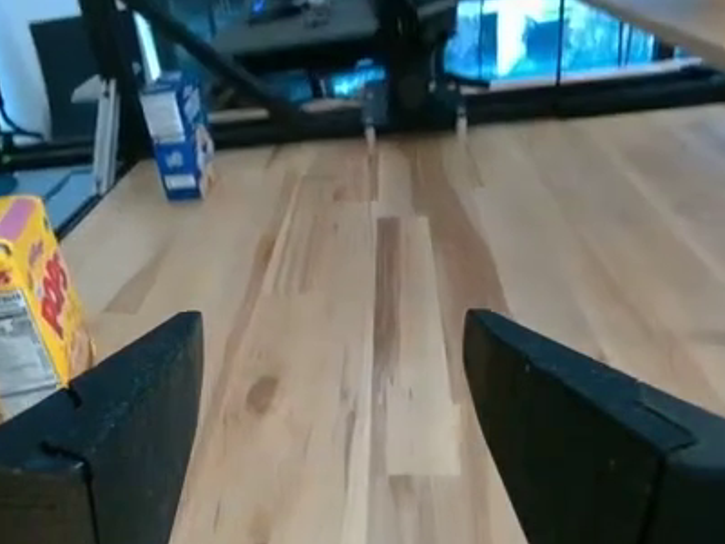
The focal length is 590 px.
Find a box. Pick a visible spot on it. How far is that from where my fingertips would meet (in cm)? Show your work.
Where the fingertips would meet: at (342, 333), depth ~ 10.9 cm
Box: at (171, 95), depth ~ 58.3 cm
Ahead = object depth - fingertip depth = 58.3 - 10.9 = 47.4 cm
Right of the fingertips ~ -12.4 cm
Down from the fingertips ~ -15.5 cm
Total distance = sqrt(ahead**2 + right**2 + down**2) = sqrt(47.4**2 + (-12.4)**2 + (-15.5)**2) = 51.4 cm
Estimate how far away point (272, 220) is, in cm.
56.6
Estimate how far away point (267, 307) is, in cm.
43.5
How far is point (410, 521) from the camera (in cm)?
26.5
